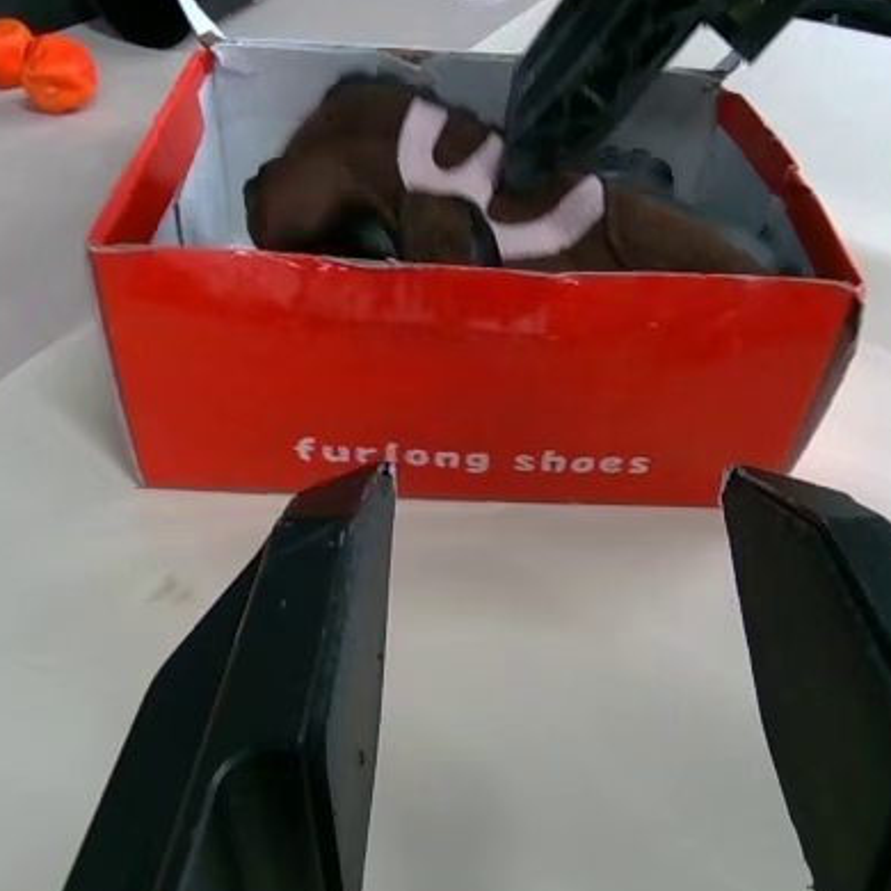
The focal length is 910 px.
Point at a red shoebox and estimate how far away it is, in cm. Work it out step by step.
Position in the image: (275, 371)
Edge pixels: (91, 261), (863, 288)
Apparent size = sqrt((863 - 91)^2 + (288 - 261)^2) = 772 px
Actual size ≈ 18.9 cm
Depth = focal length * actual size / apparent size = 910 * 18.9 / 772 = 22.3 cm
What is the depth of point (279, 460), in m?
0.252
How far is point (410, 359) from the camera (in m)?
0.231
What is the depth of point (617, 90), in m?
0.238
